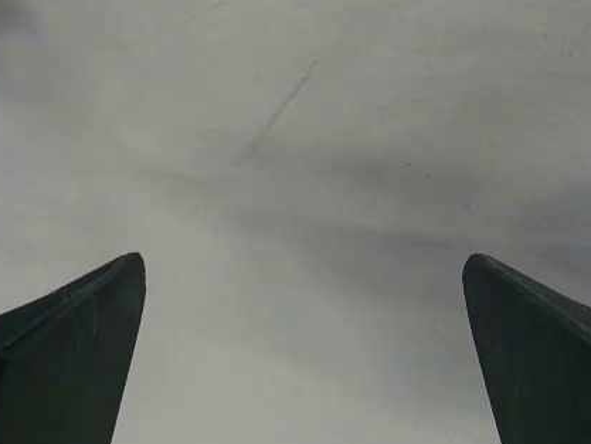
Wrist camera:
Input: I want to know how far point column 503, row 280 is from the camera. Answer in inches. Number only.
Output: 4.8
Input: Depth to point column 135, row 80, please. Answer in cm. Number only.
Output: 21.1
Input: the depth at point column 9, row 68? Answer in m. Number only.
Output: 0.243
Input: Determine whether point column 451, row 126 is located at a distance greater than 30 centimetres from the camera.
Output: No
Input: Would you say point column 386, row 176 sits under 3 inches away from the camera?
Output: No
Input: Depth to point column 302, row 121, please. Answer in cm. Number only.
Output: 18.4
